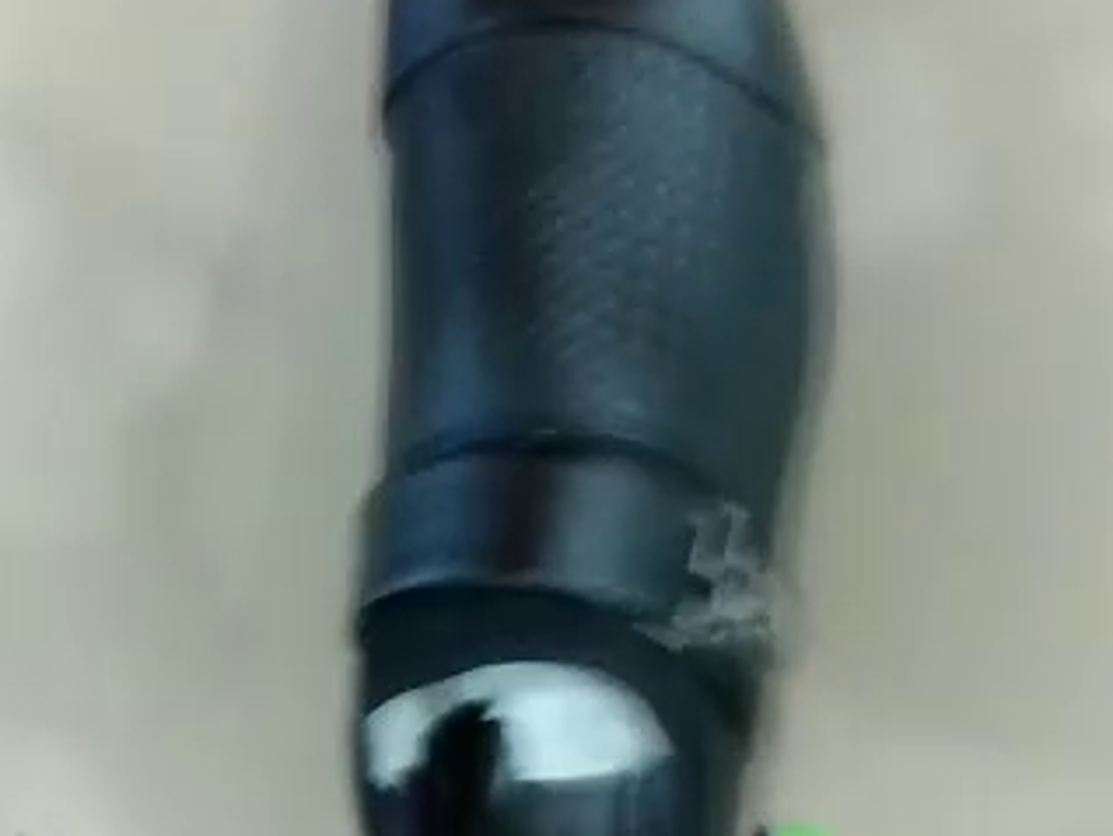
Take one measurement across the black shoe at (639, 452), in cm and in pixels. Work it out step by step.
True size ≈ 7.4 cm
Endpoints: (385, 439), (790, 460)
Apparent size = √((790 - 385)² + (460 - 439)²) = 406 px
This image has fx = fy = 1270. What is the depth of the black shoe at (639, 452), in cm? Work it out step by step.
Distance = focal length · true size / apparent size = 1270 · 7.4 / 406 = 23.1 cm
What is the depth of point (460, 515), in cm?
20.4
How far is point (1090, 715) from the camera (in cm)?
26.1
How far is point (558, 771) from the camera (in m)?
0.199
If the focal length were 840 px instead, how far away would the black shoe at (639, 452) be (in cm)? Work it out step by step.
Distance = focal length · true size / apparent size = 840 · 7.4 / 406 = 15.3 cm
